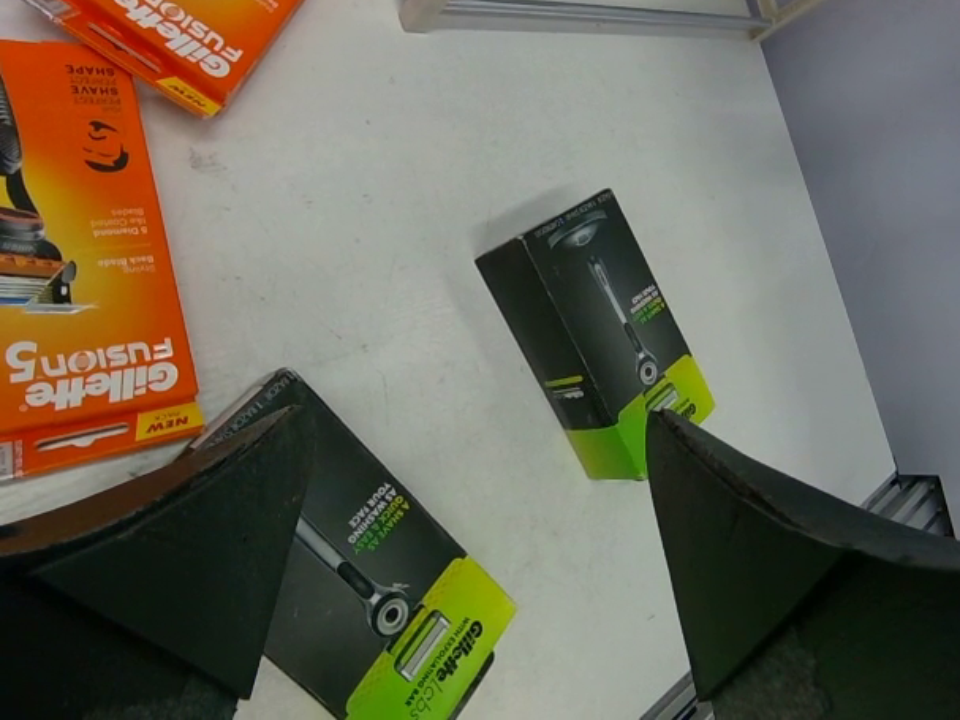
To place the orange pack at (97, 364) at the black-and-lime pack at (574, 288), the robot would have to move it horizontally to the right in the image.
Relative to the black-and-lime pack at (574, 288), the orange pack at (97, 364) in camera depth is closer.
